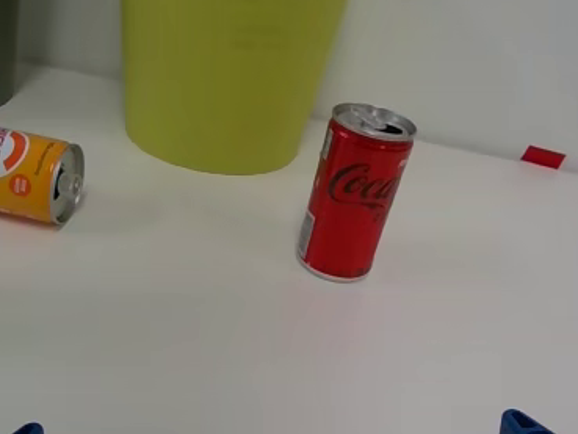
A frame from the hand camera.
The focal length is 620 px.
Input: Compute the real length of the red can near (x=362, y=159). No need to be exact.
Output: 110 millimetres
